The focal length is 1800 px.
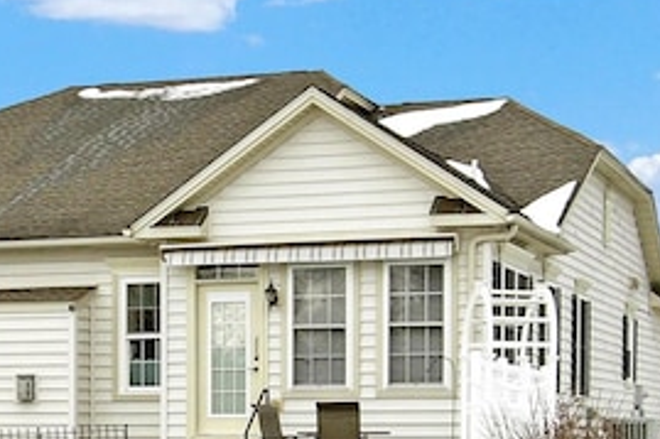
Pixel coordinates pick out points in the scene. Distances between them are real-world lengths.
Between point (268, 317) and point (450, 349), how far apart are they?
96.7 inches

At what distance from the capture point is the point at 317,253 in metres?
22.9

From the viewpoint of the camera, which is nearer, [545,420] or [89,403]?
[545,420]

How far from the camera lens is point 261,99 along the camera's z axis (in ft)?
95.1

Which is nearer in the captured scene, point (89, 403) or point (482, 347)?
point (482, 347)

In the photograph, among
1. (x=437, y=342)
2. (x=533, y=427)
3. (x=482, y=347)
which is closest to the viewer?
(x=533, y=427)

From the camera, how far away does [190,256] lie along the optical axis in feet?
76.9

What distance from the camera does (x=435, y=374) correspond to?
22.7 meters

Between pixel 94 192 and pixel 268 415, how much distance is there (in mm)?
5427

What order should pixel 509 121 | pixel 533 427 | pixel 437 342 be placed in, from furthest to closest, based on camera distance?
1. pixel 509 121
2. pixel 437 342
3. pixel 533 427

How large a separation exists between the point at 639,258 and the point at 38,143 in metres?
11.2

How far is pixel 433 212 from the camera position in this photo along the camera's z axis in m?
22.6

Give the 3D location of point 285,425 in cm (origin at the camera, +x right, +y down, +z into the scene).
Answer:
(-56, 265, 2308)

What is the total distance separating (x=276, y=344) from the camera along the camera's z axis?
76.6ft

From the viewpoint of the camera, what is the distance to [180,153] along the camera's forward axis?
2724 centimetres

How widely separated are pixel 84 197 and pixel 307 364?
4854 mm

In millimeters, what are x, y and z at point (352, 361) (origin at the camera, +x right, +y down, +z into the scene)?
(282, 1815, 23001)

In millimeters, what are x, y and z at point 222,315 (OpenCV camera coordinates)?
(-1421, 1262, 23702)

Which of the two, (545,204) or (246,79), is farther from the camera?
(246,79)

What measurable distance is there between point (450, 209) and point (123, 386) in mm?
5547

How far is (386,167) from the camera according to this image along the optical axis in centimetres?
2299

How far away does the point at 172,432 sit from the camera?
23733 mm

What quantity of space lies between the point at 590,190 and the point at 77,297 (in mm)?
8117
